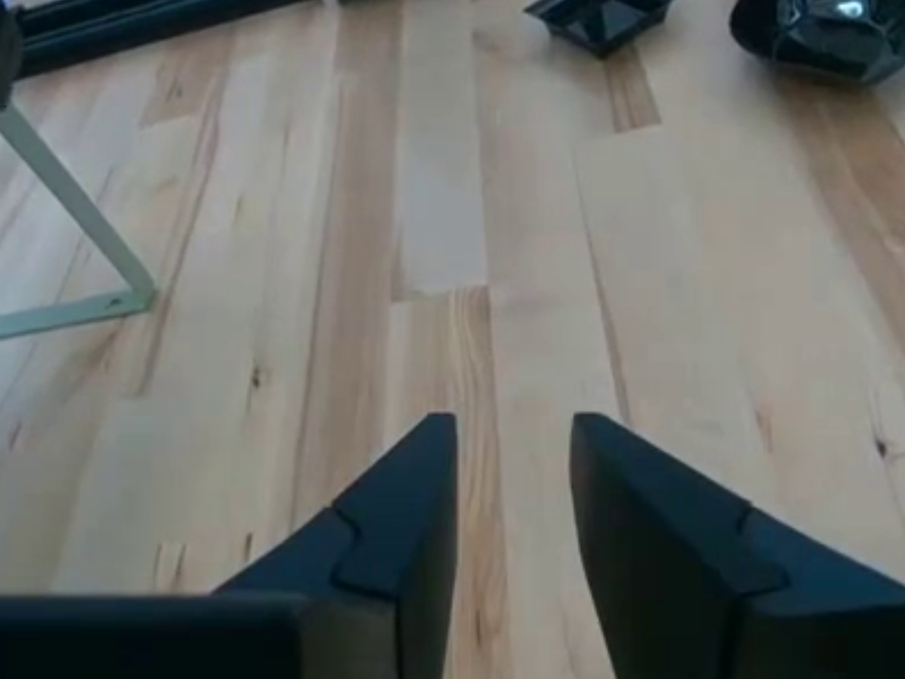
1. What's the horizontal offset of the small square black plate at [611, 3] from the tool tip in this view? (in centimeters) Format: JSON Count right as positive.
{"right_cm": 7.7}
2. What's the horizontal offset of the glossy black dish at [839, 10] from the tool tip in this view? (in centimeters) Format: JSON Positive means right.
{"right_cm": 15.9}
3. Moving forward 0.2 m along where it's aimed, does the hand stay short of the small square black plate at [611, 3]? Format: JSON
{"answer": true}
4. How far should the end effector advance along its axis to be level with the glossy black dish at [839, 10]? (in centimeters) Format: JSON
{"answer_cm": 25.3}
